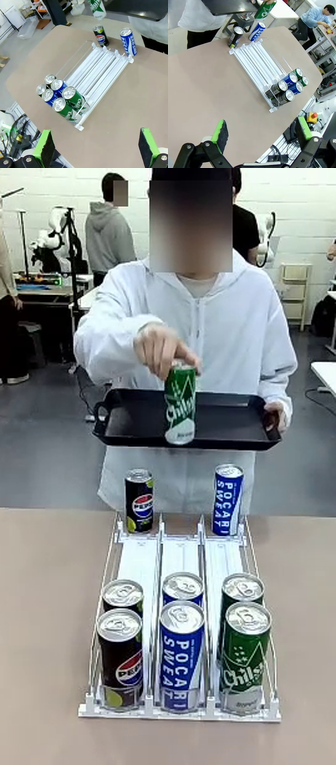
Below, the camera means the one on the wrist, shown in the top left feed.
1. Is distance camera to the rack @ x=95, y=66 smaller than 1 m?
a. No b. Yes
b.
2. Let me know the depth of point x=8, y=0.
a. 3.57 m b. 6.36 m
a.
3. Depth check: is point x=84, y=40 in front of point x=167, y=59 from the camera's point of view?
a. No b. Yes
a.
4. Need depth of point x=108, y=32 from the camera.
a. 3.85 m b. 2.28 m c. 11.02 m d. 6.52 m
b.
